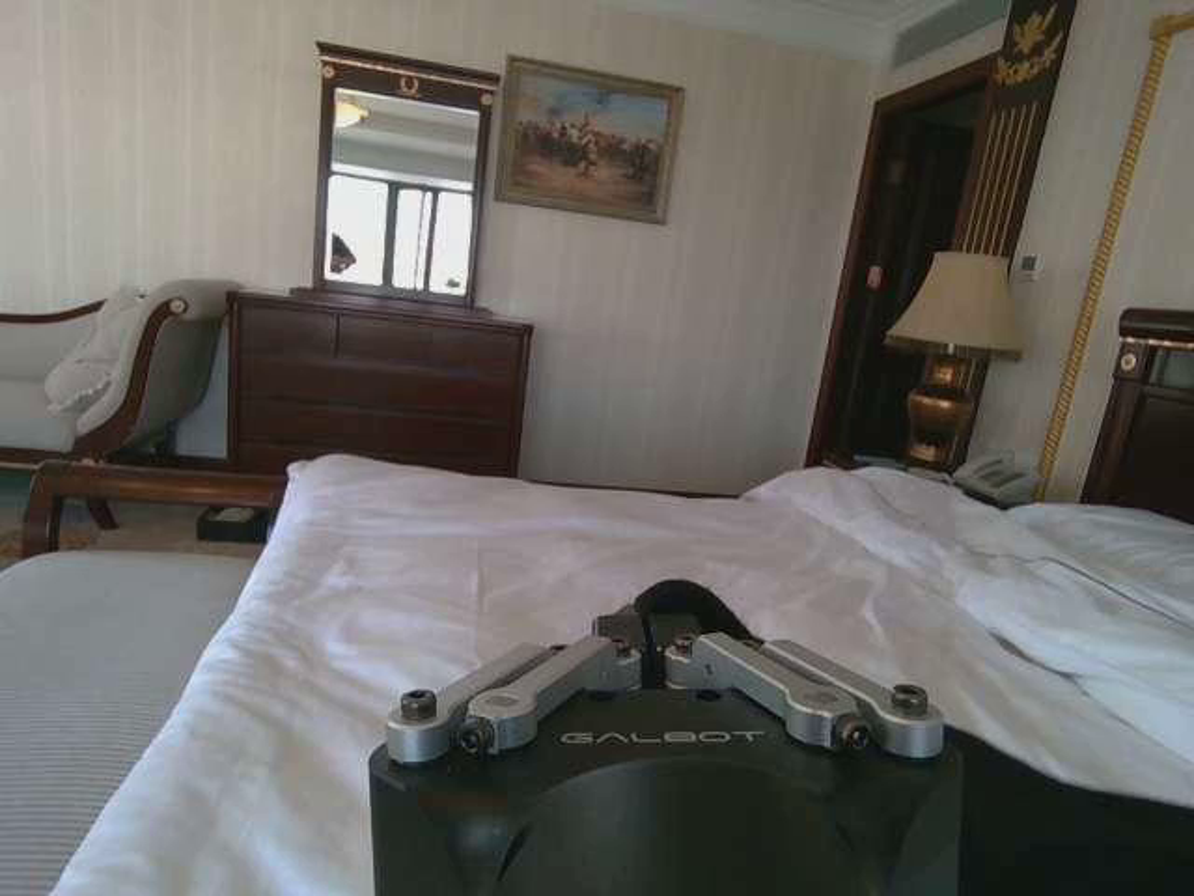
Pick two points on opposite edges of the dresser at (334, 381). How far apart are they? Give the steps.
True size ≈ 114.2 cm
Edges: (231, 380), (525, 384)
Apparent size = √((525 − 231)² + (384 − 380)²) = 294 px
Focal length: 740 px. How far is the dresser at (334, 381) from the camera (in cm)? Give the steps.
Depth = focal length × true size / apparent size = 740 × 114.2 / 294 = 287.4 cm
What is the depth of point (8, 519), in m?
2.55
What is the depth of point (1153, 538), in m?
1.61
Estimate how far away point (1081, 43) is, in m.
2.34
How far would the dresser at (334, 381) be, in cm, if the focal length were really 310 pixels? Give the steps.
Depth = focal length × true size / apparent size = 310 × 114.2 / 294 = 120.4 cm
